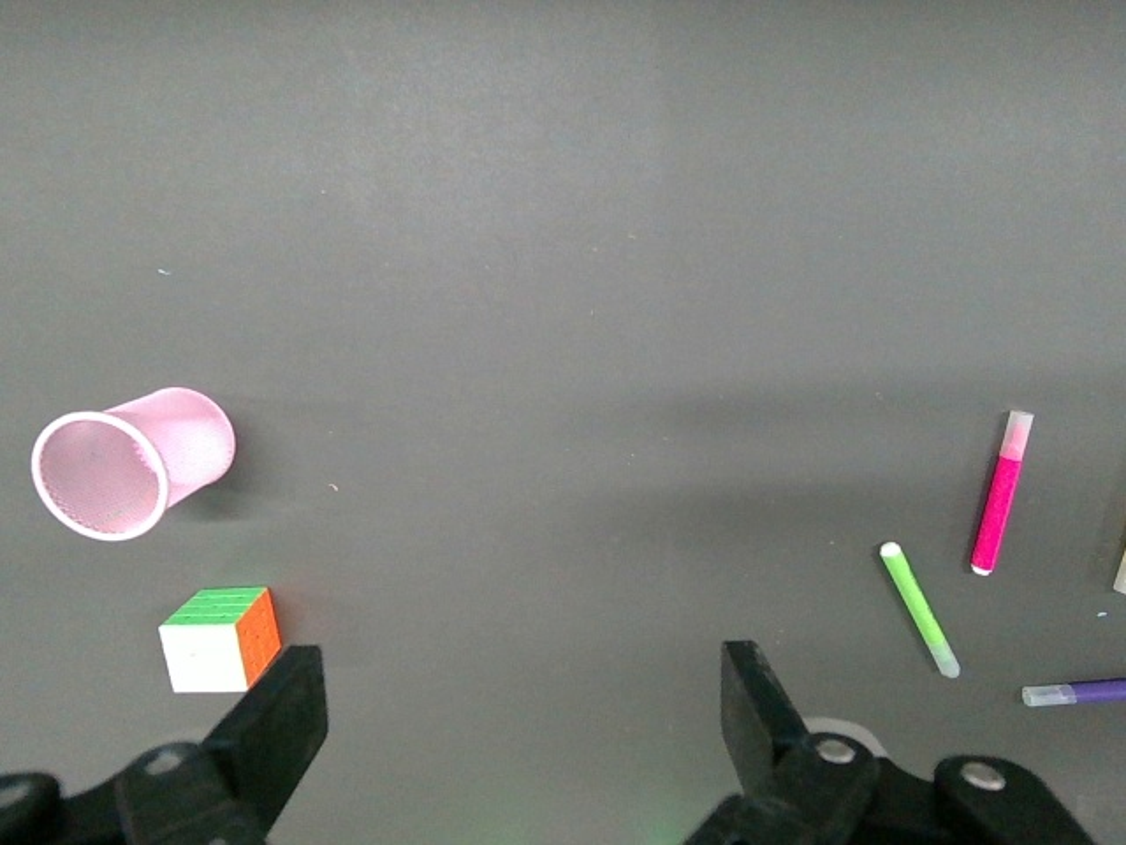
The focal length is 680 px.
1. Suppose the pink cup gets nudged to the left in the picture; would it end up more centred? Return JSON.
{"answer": "no"}
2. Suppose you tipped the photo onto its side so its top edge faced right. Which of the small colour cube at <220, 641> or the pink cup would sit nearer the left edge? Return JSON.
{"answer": "the small colour cube"}
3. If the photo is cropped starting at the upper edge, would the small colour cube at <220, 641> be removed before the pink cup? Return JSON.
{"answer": "no"}
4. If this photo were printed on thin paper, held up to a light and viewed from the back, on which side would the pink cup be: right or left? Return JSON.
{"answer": "right"}
